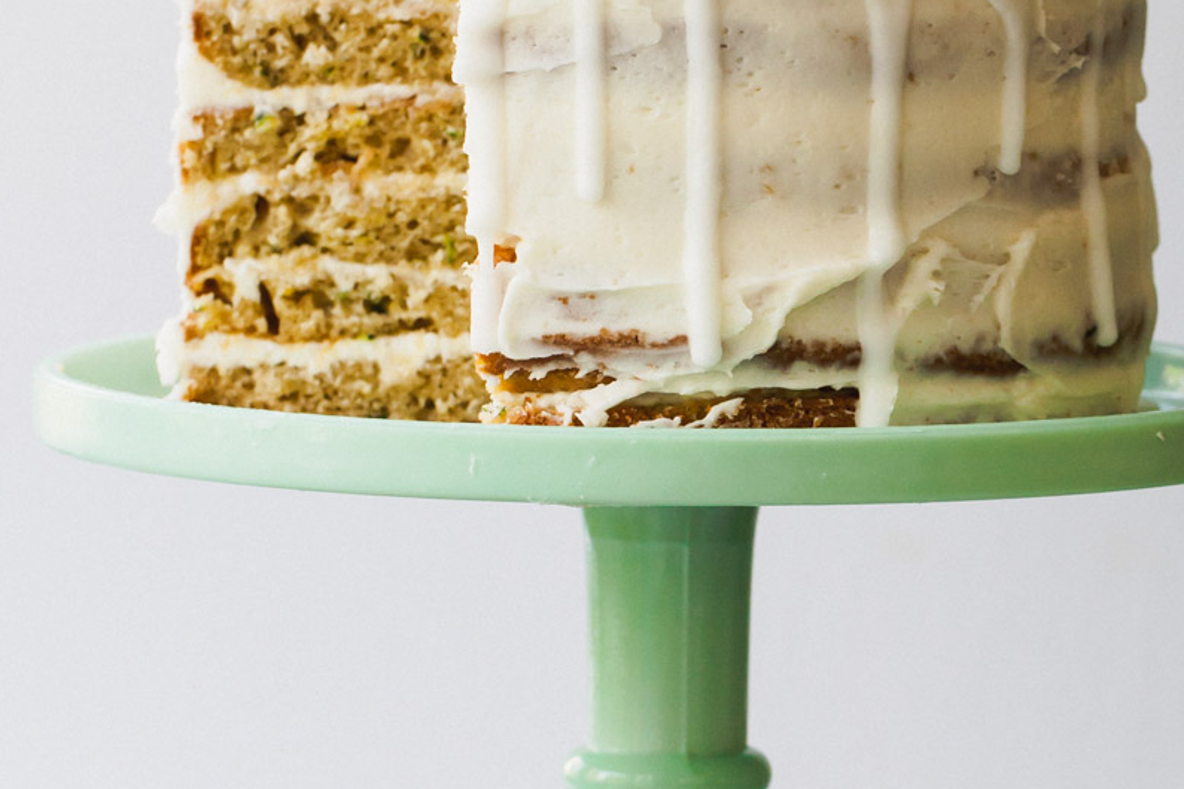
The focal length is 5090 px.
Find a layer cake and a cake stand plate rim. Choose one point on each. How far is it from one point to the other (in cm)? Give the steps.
Layer cake: at (661, 143), depth ≈ 104.8 cm
Cake stand plate rim: at (679, 465), depth ≈ 98.4 cm
Offset across the image ≈ 6.6 cm
Depth offset = 104.8 - 98.4 = 6.4 cm
Straight-line distance = √(offset across the image² + depth offset²) = √(6.6² + 6.4²) = 9.2 cm
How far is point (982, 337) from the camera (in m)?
1.06
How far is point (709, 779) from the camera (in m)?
1.08
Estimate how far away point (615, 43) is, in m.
1.04
